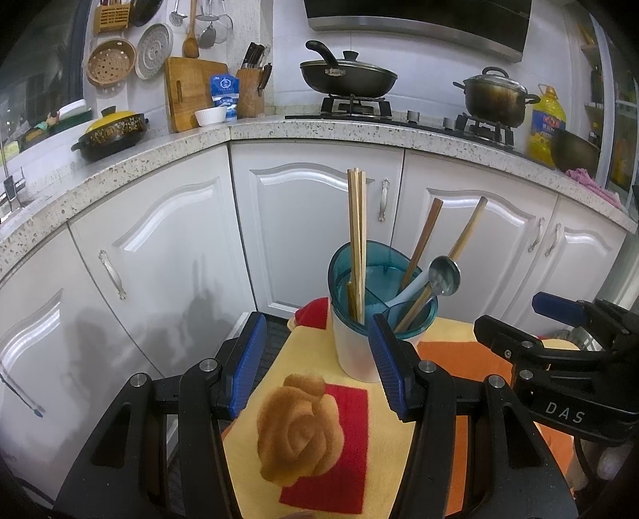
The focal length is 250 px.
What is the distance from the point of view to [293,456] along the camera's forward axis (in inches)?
8.04

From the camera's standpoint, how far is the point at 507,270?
0.545 m

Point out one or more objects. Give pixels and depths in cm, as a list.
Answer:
- metal spoon (443, 275): 22.2 cm
- teal divided insert (379, 279): 29.8 cm
- speckled counter (279, 127): 50.3 cm
- wok (347, 76): 53.8 cm

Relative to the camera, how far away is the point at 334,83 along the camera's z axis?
0.576 metres

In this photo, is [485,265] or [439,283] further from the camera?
[485,265]

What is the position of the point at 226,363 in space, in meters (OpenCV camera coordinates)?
(-0.034, 0.038, 0.083)

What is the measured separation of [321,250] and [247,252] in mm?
260

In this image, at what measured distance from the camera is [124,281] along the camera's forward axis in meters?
0.353

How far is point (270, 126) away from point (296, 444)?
23.52 inches

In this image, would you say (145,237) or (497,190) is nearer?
(145,237)

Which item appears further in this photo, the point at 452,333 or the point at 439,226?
the point at 439,226

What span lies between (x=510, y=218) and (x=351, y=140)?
43.9 cm

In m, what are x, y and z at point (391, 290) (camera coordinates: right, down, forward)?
(0.093, 0.035, 0.294)

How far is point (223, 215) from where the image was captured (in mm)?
641

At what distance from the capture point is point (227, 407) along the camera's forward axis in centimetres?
6.4

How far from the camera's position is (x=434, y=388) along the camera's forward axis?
0.220 feet

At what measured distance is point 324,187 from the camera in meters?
0.584

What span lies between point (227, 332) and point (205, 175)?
19.87 inches
